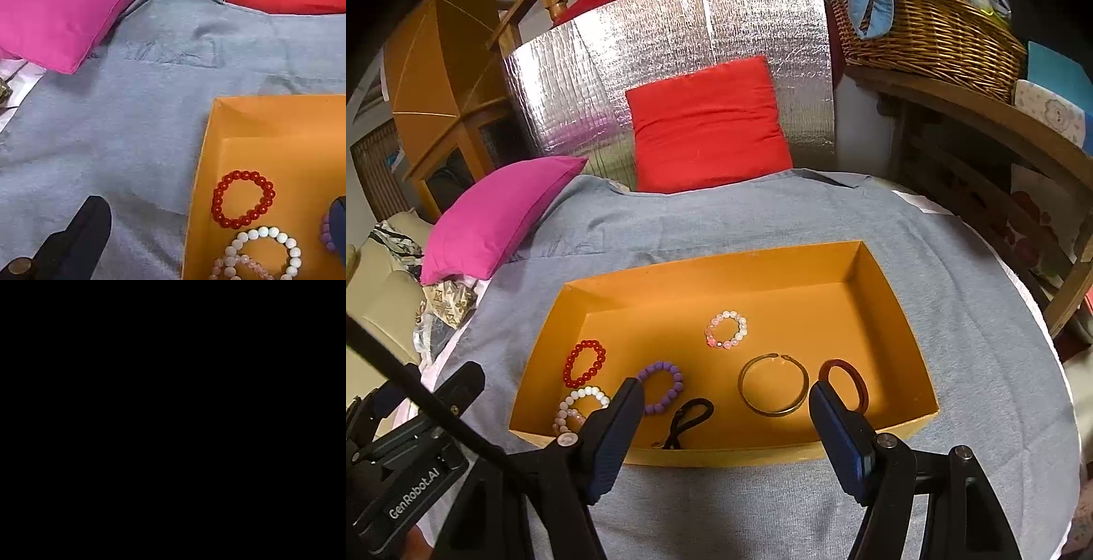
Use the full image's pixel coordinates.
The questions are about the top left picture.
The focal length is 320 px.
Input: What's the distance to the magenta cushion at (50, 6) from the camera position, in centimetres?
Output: It's roughly 39.9 centimetres from the lens.
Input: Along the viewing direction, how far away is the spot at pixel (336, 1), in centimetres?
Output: About 58.7 centimetres from the camera.
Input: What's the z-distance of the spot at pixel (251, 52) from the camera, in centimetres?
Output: 47.6 centimetres or so.
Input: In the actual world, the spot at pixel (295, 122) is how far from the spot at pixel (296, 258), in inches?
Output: Just about 5.8 inches.
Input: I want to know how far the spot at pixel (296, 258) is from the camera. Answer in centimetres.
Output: 24.1 centimetres from the camera.
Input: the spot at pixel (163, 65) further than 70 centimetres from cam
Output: no
